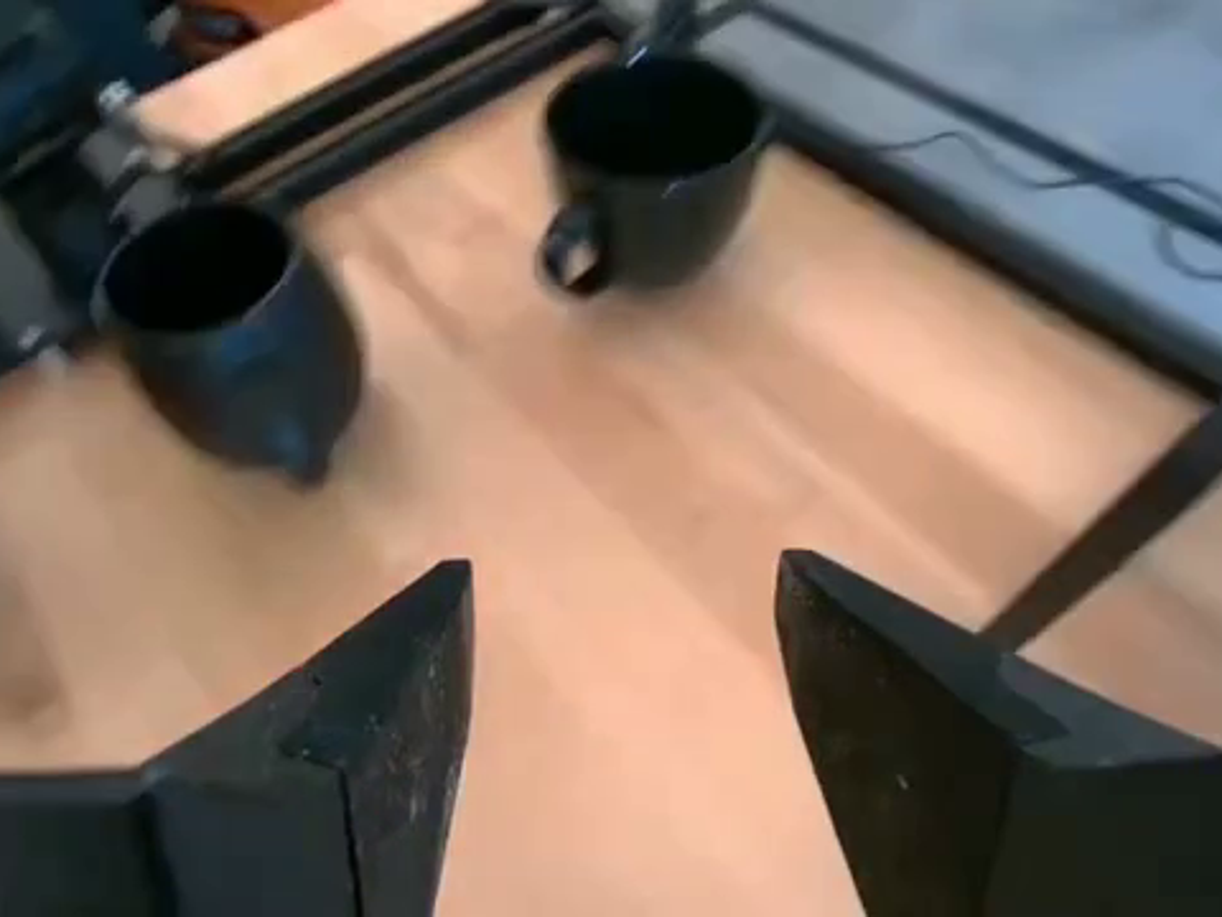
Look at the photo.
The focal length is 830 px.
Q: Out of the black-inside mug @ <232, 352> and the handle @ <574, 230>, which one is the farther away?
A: The handle
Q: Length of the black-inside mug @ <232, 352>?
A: 5.1 inches
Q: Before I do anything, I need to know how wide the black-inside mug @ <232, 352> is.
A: 3.5 inches
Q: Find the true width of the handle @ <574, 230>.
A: 1.2 inches
